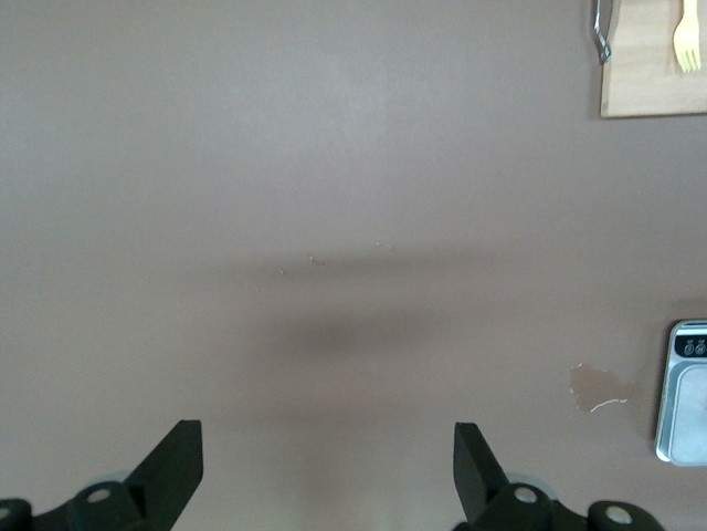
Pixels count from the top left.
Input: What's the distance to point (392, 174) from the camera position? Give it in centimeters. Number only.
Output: 51.2
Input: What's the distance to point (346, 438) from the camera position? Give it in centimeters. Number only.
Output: 59.2
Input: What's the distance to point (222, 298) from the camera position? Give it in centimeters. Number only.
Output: 54.3
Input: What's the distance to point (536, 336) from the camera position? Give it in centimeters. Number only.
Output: 56.2
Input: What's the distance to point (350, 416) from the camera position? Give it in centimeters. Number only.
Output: 58.4
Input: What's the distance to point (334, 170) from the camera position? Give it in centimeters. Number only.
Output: 51.0
